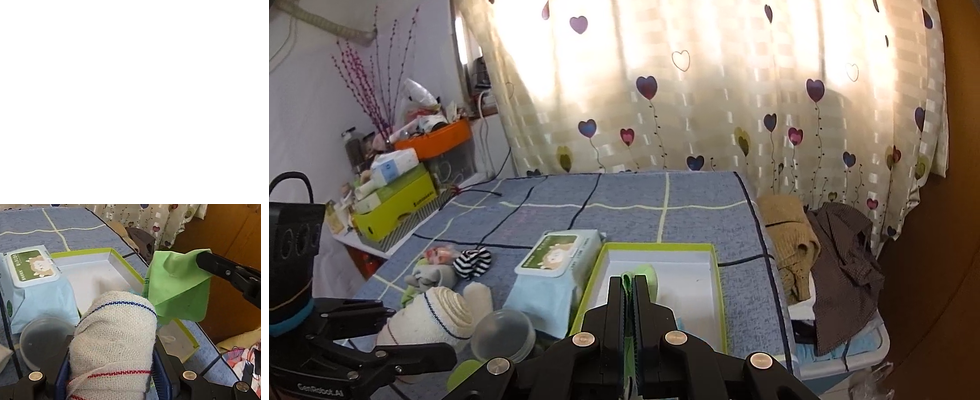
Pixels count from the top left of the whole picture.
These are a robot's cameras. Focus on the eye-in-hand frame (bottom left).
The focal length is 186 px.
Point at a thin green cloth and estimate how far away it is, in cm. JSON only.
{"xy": [175, 283], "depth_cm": 19.8}
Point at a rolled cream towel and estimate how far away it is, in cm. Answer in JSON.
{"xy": [114, 356], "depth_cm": 8.2}
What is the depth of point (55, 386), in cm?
6.9
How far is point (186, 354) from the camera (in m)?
0.280
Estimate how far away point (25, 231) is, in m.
0.427
